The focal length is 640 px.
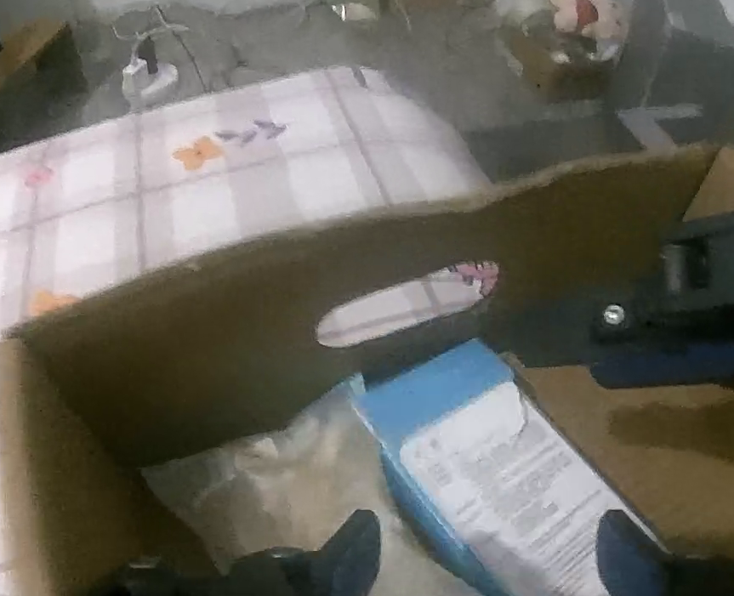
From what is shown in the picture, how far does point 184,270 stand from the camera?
0.188 meters

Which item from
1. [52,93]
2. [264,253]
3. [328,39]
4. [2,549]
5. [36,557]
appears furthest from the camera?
[328,39]

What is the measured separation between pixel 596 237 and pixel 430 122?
22.7 centimetres

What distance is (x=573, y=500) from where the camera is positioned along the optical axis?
22.9 centimetres

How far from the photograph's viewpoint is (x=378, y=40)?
4.662 ft

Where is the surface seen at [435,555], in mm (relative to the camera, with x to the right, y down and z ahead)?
(23, 94, 218)

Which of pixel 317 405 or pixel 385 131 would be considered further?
pixel 385 131

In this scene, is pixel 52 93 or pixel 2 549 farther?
pixel 52 93

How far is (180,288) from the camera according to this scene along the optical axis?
0.631 feet

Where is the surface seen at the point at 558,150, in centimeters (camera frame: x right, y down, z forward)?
(15.0, -12.2, 48.7)

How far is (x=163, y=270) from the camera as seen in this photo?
0.614ft

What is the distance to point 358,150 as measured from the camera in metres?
0.403

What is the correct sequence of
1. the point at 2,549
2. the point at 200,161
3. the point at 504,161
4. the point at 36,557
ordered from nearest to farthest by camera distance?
1. the point at 36,557
2. the point at 2,549
3. the point at 200,161
4. the point at 504,161

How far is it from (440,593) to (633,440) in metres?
0.120

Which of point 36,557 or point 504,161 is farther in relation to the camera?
point 504,161

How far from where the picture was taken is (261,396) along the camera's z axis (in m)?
0.246

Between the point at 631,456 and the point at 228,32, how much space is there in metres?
1.469

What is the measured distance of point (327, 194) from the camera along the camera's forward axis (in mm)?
374

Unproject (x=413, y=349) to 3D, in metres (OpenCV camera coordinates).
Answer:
(0.020, 0.022, 0.269)

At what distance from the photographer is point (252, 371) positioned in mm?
235

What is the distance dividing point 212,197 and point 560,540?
27.2 centimetres

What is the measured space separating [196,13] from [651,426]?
1613 mm

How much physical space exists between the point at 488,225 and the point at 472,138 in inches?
11.36
